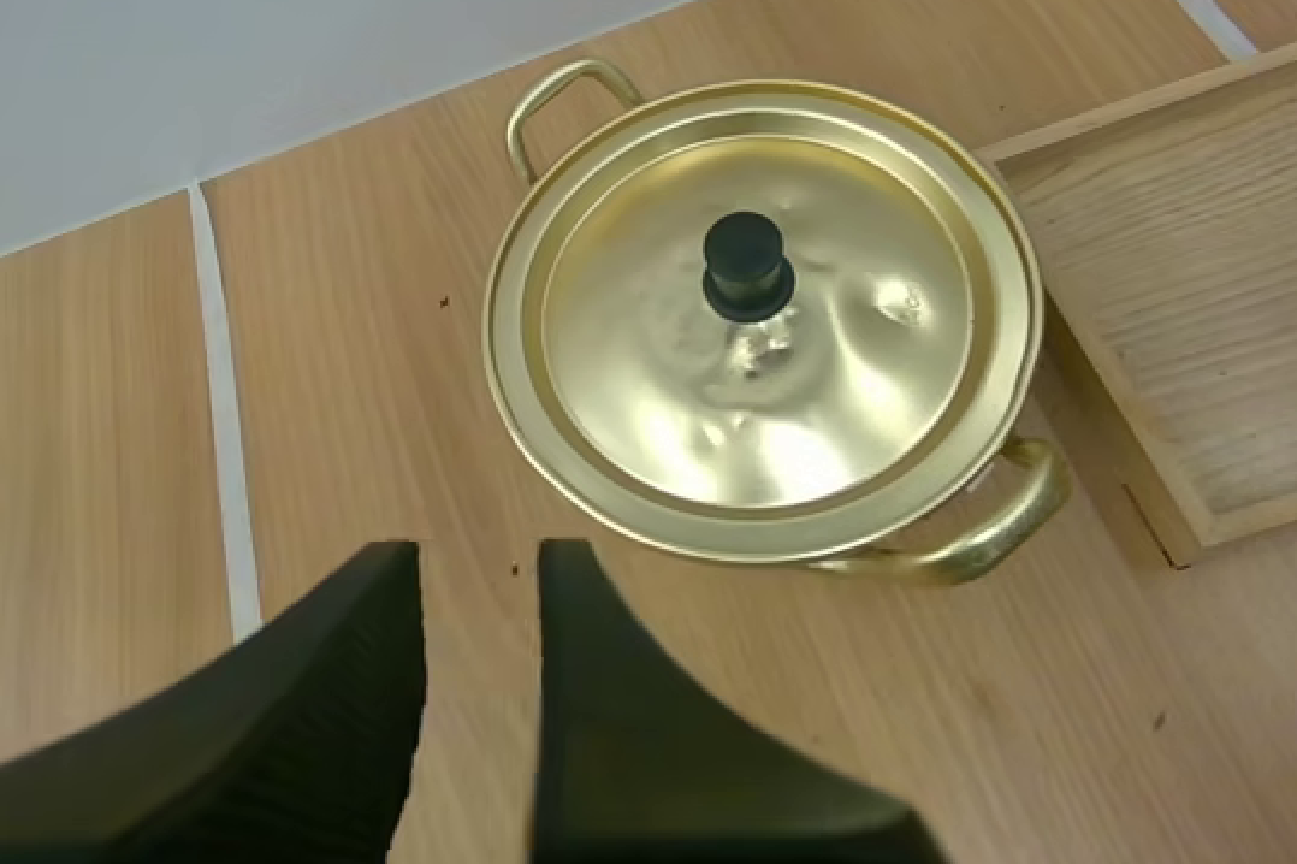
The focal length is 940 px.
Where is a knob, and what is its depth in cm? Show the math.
Location: (749, 265)
Endpoints: (749, 212), (749, 323)
Size in pixels = 323 - 212 = 111 px
Physical size ≈ 3.4 cm
Depth = focal length × physical size / size in pixels = 940 × 3.4 / 111 = 28.8 cm
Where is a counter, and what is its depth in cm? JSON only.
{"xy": [37, 496], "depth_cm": 39.9}
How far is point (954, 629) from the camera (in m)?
0.305
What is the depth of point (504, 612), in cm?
33.7
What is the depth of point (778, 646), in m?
0.314
